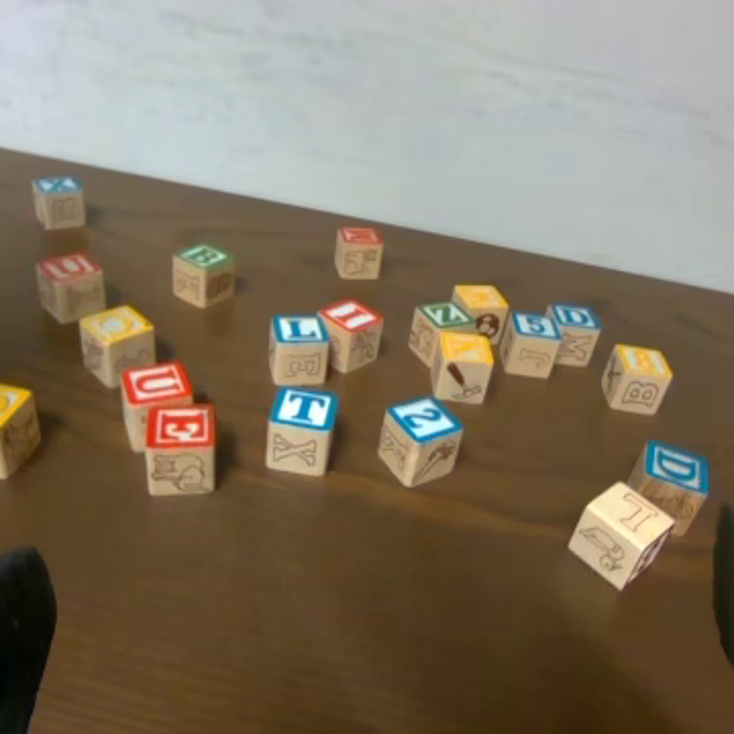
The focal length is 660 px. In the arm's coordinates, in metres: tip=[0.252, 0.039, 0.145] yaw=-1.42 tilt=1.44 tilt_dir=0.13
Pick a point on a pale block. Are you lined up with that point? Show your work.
Pale block: pixel (421, 431)
Where the gripper would land, going straight down: below the picture
Offset right in the picture ≈ 0.033 m
Offset up in the picture ≈ 0.192 m
Picture right, in the arm's axes = (cos(yaw), sin(yaw)) = (cos(-1.42), sin(-1.42)) = (0.150, -0.989)
Picture up, in the arm's axes = (-sin(yaw), cos(yaw)) = (0.989, 0.150)
Move = offset right * picture right + offset up * picture up = 0.033 * (0.150, -0.989) + 0.192 * (0.989, 0.150) = (0.195, -0.004) m
Goal = tip + move = (0.252, 0.039) + (0.195, -0.004) = (0.447, 0.035) m
Distance to move = sqrt(0.195^2 + (-0.004)^2) = 0.195 m
Lined up (within 0.02 m)? 0.195 >= 0.02, so no
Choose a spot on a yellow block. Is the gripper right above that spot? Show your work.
Yellow block: pixel (113, 325)
Where the gripper would land, going straight down: below the picture
Offset right in the picture ≈ -0.132 m
Offset up in the picture ≈ 0.251 m
Picture right, in the arm's axes = (cos(yaw), sin(yaw)) = (cos(-1.42), sin(-1.42)) = (0.150, -0.989)
Picture up, in the arm's axes = (-sin(yaw), cos(yaw)) = (0.989, 0.150)
Move = offset right * picture right + offset up * picture up = -0.132 * (0.150, -0.989) + 0.251 * (0.989, 0.150) = (0.228, 0.168) m
Goal = tip + move = (0.252, 0.039) + (0.228, 0.168) = (0.480, 0.207) m
Distance to move = sqrt(0.228^2 + 0.168^2) = 0.283 m
Lined up (within 0.02 m)? 0.283 >= 0.02, so no
